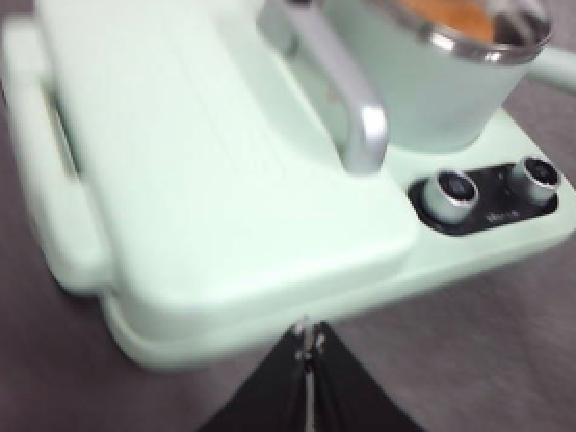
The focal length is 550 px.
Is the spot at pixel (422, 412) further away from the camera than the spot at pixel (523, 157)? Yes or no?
No
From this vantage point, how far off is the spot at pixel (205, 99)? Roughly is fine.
325 mm
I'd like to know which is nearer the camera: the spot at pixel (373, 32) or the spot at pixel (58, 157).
The spot at pixel (58, 157)
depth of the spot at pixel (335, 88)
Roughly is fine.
307 mm
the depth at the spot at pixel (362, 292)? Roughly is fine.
304 mm
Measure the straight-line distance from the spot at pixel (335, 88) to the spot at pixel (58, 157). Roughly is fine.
152 mm
